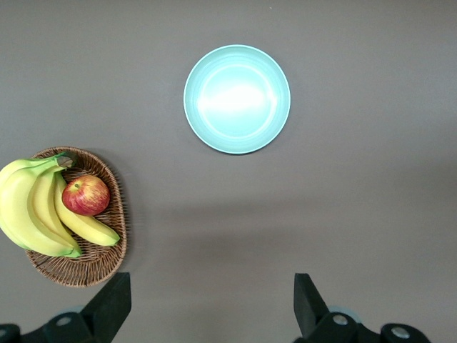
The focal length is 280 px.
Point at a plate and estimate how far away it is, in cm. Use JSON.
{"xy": [237, 92], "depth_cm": 52.4}
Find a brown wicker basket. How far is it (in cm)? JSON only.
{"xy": [98, 262], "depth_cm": 55.1}
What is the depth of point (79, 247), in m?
0.522
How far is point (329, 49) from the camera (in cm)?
51.8
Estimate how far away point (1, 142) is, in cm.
54.1
